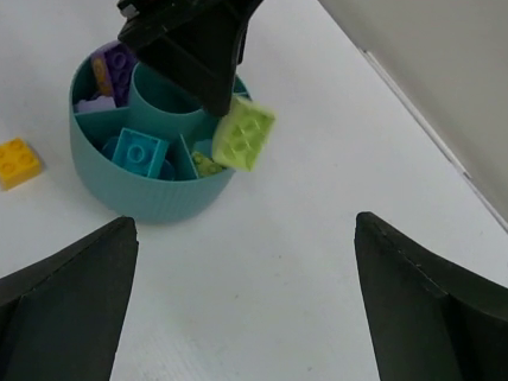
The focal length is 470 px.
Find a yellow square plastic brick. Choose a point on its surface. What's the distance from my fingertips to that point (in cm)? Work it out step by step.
Where the fingertips would meet: pixel (246, 226), depth ~ 14.9 cm
Yellow square plastic brick: pixel (13, 163), depth ~ 38.6 cm
Forward = object depth - fingertip depth = 38.6 - 14.9 = 23.7 cm
Right of the fingertips ~ -20.1 cm
Down from the fingertips ~ -2.2 cm
Total distance = sqrt(forward**2 + right**2 + down**2) = sqrt(23.7**2 + (-20.1)**2 + (-2.2)**2) = 31.2 cm
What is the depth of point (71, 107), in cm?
34.2
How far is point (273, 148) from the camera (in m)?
0.513
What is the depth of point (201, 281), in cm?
40.6
